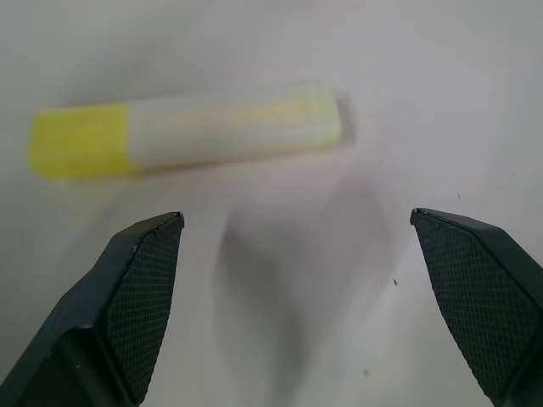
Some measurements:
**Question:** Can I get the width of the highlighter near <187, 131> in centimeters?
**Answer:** 2.5 centimetres

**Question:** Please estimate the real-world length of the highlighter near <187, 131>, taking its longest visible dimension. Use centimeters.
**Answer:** 11.7 centimetres

